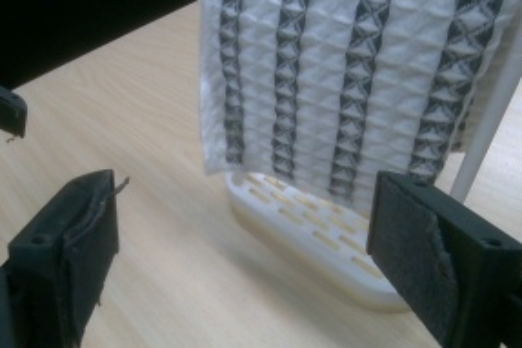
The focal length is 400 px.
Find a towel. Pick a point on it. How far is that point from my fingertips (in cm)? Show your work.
Where the fingertips would meet: pixel (238, 190), depth ≈ 11.2 cm
Towel: pixel (353, 35), depth ≈ 16.3 cm
Forward = object depth − fingertip depth = 16.3 − 11.2 = 5.1 cm
Right of the fingertips ≈ 5.2 cm
Down from the fingertips ≈ -6.1 cm
Distance = √(forward² + right² + down²) = √(5.1² + 5.2² + (-6.1)²) = 9.5 cm
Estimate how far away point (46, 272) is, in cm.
6.4
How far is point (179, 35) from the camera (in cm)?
56.6
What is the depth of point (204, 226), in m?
0.313
